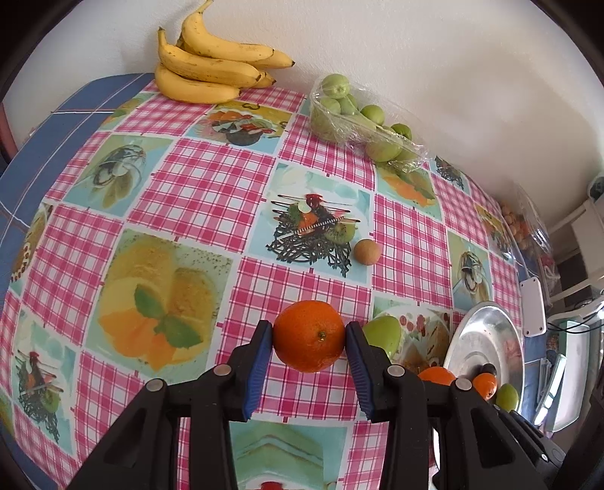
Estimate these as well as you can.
camera range gap the spot at (329, 122) over the spot at (338, 296): 3.6 centimetres.
camera range gap the spot at (287, 79) over the spot at (164, 282): 14.0 centimetres.
camera range gap the spot at (417, 162) over the spot at (176, 372): 12.3 centimetres.
camera range to the spot at (398, 89): 29.0 centimetres.
